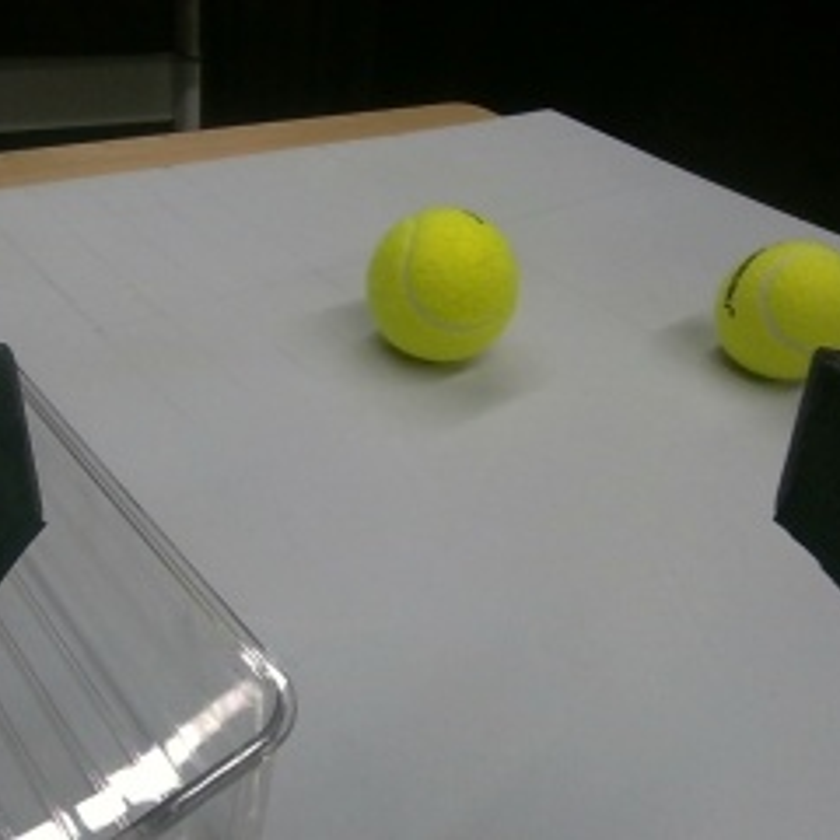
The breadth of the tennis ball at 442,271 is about 61 millimeters.
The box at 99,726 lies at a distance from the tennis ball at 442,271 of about 203 millimeters.
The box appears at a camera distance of 189 millimeters.
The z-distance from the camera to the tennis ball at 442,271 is 305 millimeters.
